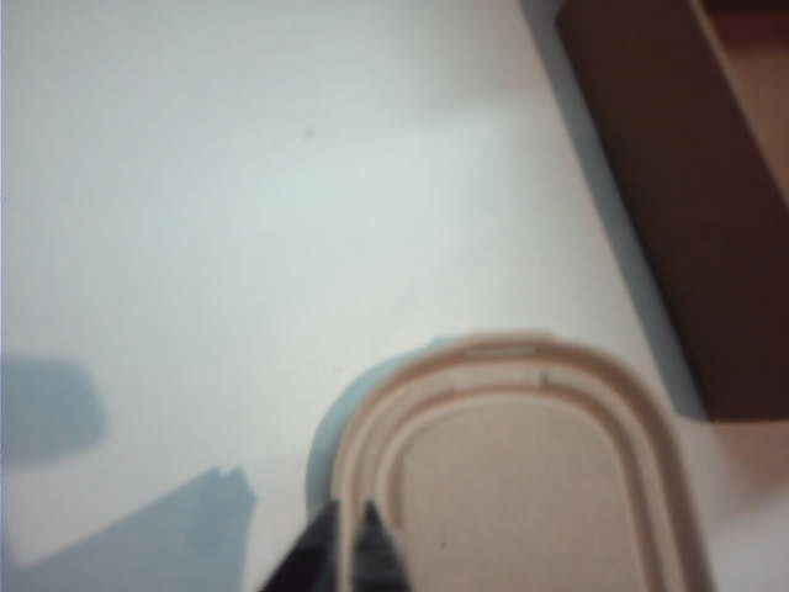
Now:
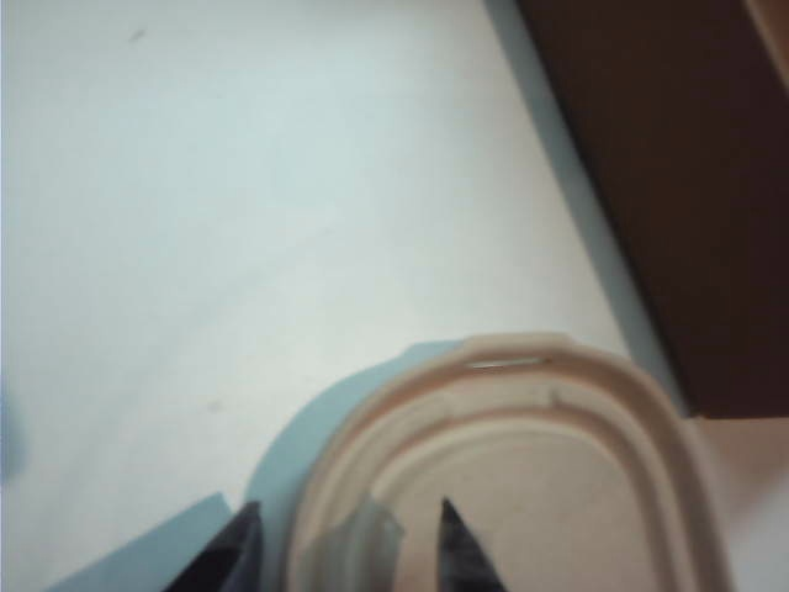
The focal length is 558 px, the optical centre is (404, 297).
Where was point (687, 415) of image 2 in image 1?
[704, 418]
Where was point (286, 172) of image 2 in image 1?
[392, 219]
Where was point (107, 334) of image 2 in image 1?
[277, 320]
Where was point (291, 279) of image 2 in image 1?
[391, 292]
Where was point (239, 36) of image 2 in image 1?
[367, 127]
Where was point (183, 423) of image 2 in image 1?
[317, 380]
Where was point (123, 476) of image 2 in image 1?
[282, 408]
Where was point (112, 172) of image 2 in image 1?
[285, 219]
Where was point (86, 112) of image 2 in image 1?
[271, 181]
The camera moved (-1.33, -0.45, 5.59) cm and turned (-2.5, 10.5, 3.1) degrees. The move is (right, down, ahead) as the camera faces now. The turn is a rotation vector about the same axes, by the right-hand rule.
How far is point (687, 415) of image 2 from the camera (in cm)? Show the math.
Match in image 1: (704, 418)
Lens distortion: small
Corrected for the turn = (704, 418) rotated by (2.5, -10.5, -3.1) degrees = (586, 372)
Parallax in x = 586 - 687 = -101 px
Pixels from centre = 586 - 404 = 182 px
Depth = (focal length * move right - pixels from centre * move ahead) / parallax = (558 * (-1.33) - 182 * 5.59) / (-101) = (-742.14 - 1017.38) / (-101) = -1759.52 / (-101) = 17.4 cm
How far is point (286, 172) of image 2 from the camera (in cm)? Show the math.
Match in image 1: (392, 219)
Lens distortion: small
Corrected for the turn = (392, 219) rotated by (2.5, -10.5, -3.1) degrees = (283, 196)
Parallax in y = 196 - 172 = 24 px
Pixels from centre = 196 - 297 = -101 px
Depth = (focal length * move down - pixels from centre * move ahead) / parallax = (558 * (-0.45) - (-101) * 5.59) / 24 = (-251.1 - (-564.59)) / 24 = 313.49 / 24 = 13.1 cm
